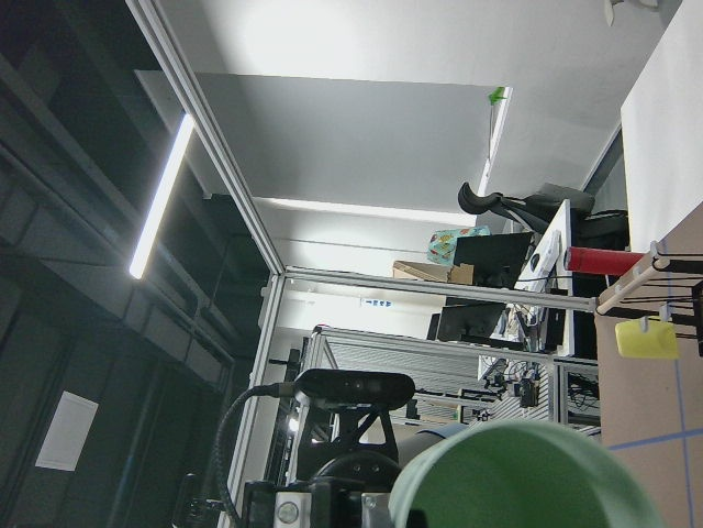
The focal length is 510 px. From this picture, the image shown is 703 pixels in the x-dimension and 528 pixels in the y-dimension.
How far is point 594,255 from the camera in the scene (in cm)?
130.9

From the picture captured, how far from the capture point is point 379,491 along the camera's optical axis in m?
0.33

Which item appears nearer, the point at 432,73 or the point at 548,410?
the point at 548,410

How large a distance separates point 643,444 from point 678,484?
0.15 meters

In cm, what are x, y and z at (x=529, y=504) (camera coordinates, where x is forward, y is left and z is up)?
(21.1, -7.4, -10.1)

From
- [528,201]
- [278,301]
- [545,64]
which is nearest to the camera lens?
[278,301]

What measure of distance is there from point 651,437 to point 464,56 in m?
2.63

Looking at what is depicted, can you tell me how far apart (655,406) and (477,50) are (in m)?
2.56

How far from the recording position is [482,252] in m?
2.25

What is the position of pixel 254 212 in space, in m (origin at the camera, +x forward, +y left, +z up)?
(1.173, 0.226, 0.114)

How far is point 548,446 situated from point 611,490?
0.03m

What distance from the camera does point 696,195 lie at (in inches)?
45.29

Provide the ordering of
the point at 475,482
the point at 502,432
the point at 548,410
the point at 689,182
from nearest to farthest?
the point at 502,432, the point at 475,482, the point at 689,182, the point at 548,410

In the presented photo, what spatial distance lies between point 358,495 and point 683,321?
0.88 m

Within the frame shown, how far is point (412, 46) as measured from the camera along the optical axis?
3.09 meters

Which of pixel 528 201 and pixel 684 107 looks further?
pixel 528 201

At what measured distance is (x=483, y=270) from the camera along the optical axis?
7.576 feet

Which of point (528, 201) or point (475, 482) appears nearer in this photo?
point (475, 482)

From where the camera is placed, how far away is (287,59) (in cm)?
332.1

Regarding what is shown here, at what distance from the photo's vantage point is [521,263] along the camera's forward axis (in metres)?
2.27

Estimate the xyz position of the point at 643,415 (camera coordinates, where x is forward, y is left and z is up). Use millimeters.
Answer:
(1083, -624, -328)

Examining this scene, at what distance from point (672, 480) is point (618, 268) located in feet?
1.76

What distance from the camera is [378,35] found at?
3.06 meters
